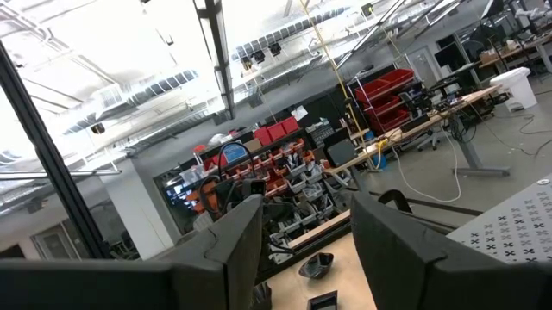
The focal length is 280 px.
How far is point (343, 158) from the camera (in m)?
2.524
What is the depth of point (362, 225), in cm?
9.2
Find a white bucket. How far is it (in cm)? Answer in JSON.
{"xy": [512, 80], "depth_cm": 415.1}
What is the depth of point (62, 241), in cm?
431.4
